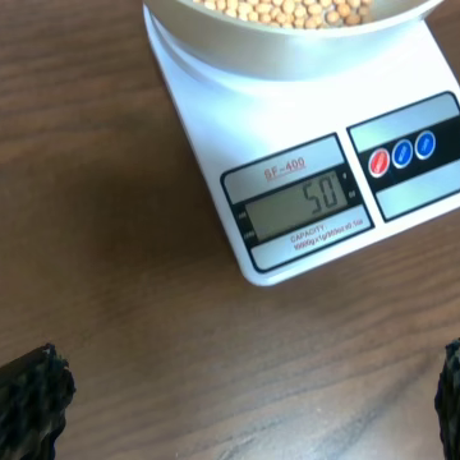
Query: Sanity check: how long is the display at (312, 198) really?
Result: Estimated 5.1cm.
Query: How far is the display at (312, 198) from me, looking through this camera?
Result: Depth: 21.7cm.
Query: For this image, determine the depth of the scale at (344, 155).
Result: Maybe 22.1cm.
